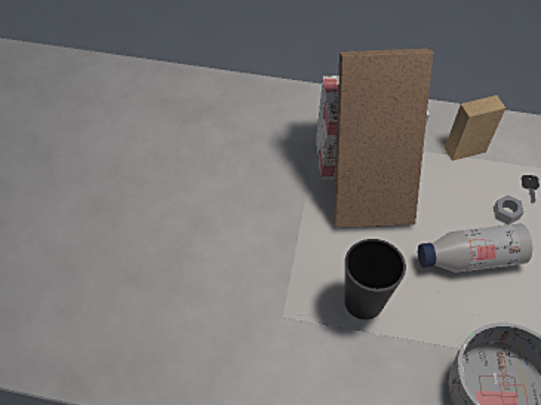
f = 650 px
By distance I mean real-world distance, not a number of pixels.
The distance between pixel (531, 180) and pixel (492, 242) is 0.167 m.
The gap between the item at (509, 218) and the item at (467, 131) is 0.086 m.
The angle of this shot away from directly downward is 36°.
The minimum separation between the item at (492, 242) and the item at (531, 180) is 0.071 m.
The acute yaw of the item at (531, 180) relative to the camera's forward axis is 6°.
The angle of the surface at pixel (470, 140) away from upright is 0°.
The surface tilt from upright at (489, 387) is 90°.
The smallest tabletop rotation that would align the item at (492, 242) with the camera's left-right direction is 9°.
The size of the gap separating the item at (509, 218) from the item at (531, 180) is 0.022 m.
